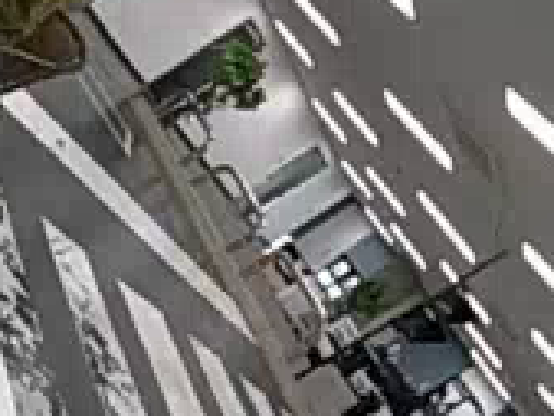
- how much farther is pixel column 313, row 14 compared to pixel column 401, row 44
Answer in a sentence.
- Along the optical axis, pixel column 313, row 14 is offset behind pixel column 401, row 44 by 1.21 m.
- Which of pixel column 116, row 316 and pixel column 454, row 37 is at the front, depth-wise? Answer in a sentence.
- Looking at pixel column 116, row 316 and pixel column 454, row 37, what sits nearer the lens is pixel column 116, row 316.
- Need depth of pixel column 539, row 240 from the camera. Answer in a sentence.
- Relative to the camera, pixel column 539, row 240 sits at a depth of 6.25 m.
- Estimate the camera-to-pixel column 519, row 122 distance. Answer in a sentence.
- Measured from the camera, pixel column 519, row 122 is 4.98 m away.
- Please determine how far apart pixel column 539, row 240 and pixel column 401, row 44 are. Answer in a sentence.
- The straight-line distance between pixel column 539, row 240 and pixel column 401, row 44 is 2.04 m.
